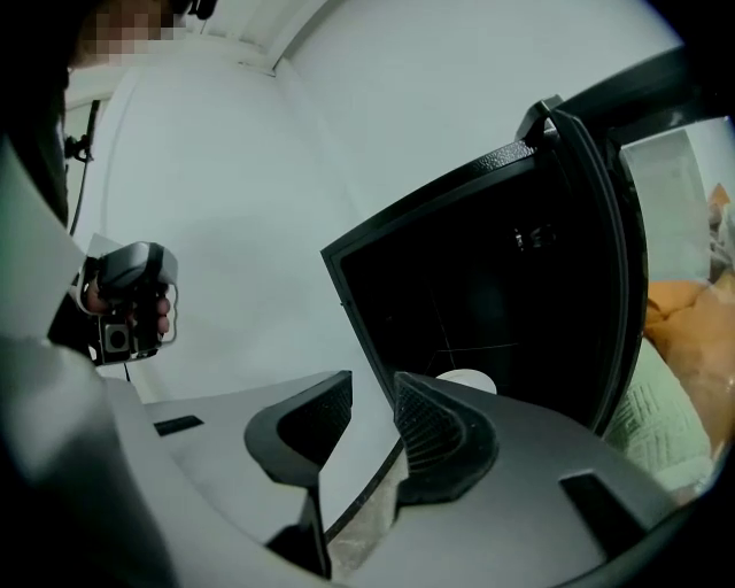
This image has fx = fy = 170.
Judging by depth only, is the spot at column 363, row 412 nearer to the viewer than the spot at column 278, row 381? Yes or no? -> No
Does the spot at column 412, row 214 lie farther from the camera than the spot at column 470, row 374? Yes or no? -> No
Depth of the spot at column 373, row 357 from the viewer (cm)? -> 32.3
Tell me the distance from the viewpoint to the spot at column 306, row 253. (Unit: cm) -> 63.8
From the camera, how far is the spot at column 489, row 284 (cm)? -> 40.9
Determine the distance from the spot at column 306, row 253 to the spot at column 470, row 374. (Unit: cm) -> 64.5
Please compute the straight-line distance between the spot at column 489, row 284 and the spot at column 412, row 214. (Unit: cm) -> 35.1
